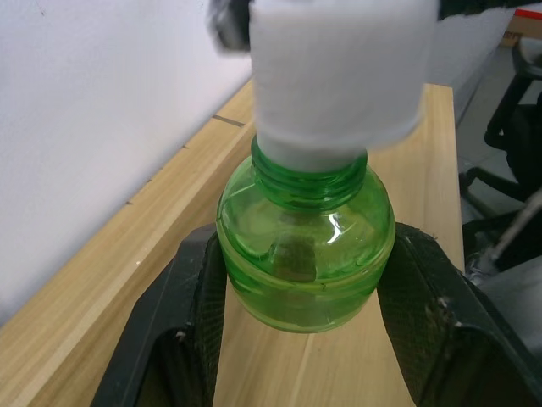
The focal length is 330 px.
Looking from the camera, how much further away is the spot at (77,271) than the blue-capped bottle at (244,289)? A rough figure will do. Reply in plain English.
I'd need a view that shows the blue-capped bottle, and this one doesn't.
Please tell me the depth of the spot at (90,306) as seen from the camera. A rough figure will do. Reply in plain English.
Looking through the camera, the spot at (90,306) is about 234 mm away.
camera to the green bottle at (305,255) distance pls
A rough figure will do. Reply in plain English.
From the lens, the green bottle at (305,255) is about 69 mm away.
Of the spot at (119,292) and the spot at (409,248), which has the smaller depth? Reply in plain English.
Of the spot at (119,292) and the spot at (409,248), the camera is closer to the spot at (409,248).
